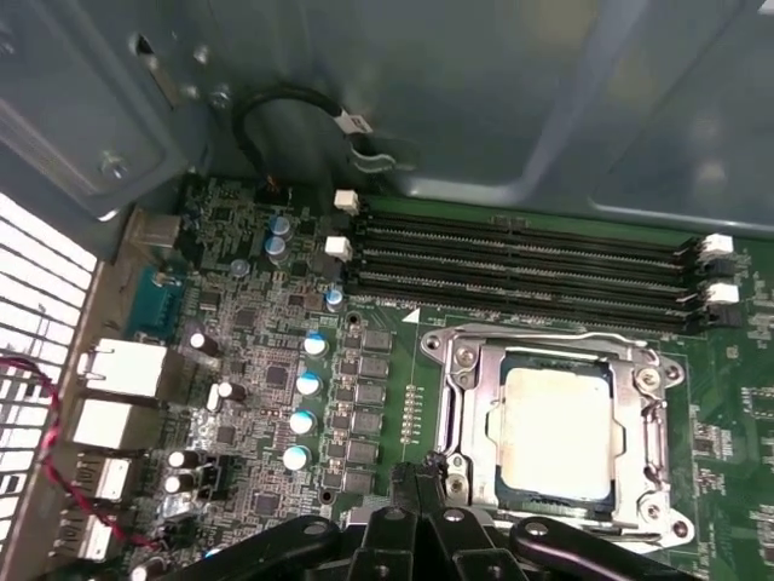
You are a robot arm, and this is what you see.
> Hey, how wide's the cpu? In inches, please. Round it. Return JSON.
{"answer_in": 2}
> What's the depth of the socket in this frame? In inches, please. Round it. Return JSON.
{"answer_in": 7}
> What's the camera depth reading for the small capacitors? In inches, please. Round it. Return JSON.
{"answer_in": 7}
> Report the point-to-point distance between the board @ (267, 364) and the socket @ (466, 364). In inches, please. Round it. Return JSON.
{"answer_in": 3}
